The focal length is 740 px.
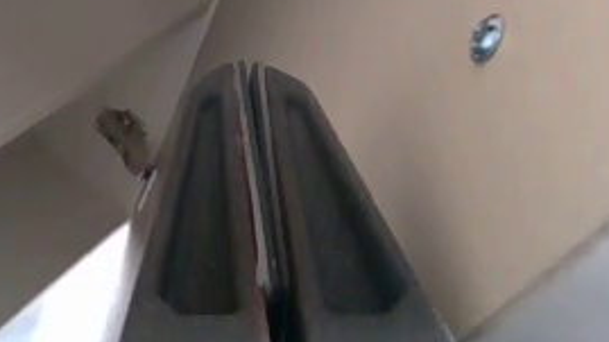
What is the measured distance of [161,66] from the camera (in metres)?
0.508

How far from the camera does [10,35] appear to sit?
0.383 meters

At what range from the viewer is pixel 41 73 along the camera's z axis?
37.5 centimetres

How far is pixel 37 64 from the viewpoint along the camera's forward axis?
37.8 centimetres
